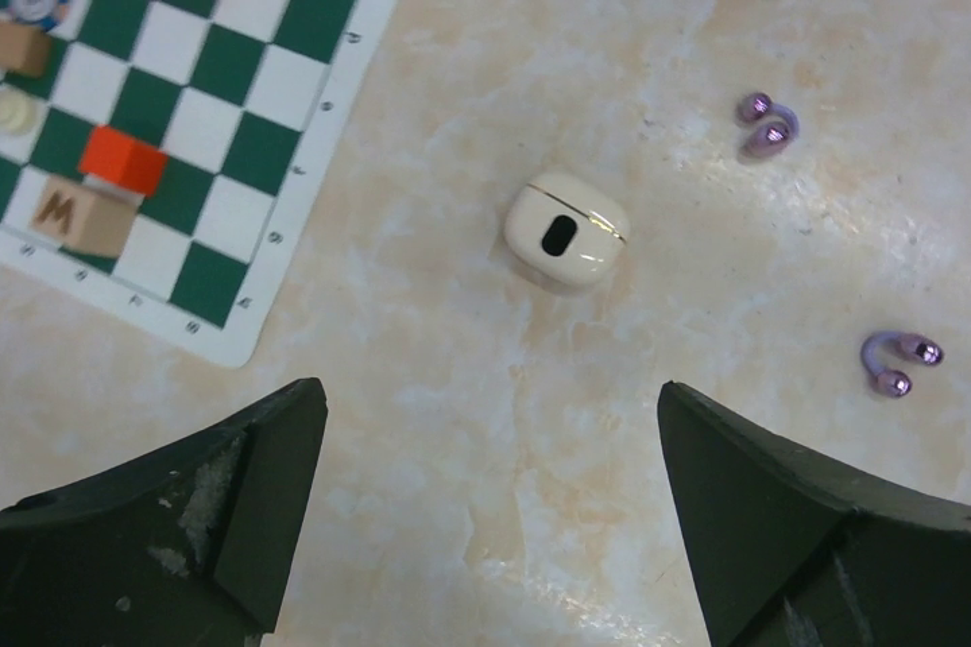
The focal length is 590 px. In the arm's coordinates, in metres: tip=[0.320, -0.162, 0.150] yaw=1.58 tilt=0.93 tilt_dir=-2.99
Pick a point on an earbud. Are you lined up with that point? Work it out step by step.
Earbud: pixel (777, 134)
Going straight down, the gripper lands at: (539, 376)
Offset right in the image ~ 0.107 m
Offset up in the image ~ 0.107 m
Image right, in the arm's axes = (cos(yaw), sin(yaw)) = (cos(1.58), sin(1.58)) = (-0.009, 1.000)
Image up, in the arm's axes = (-sin(yaw), cos(yaw)) = (-1.000, -0.009)
Move = offset right * image right + offset up * image up = 0.107 * (-0.009, 1.000) + 0.107 * (-1.000, -0.009) = (-0.108, 0.106) m
New position = tip + move = (0.320, -0.162) + (-0.108, 0.106) = (0.212, -0.056) m
Distance to move = sqrt((-0.108)**2 + 0.106**2) = 0.151 m
Lined up (within 0.02 m)? 0.151 >= 0.02, so no
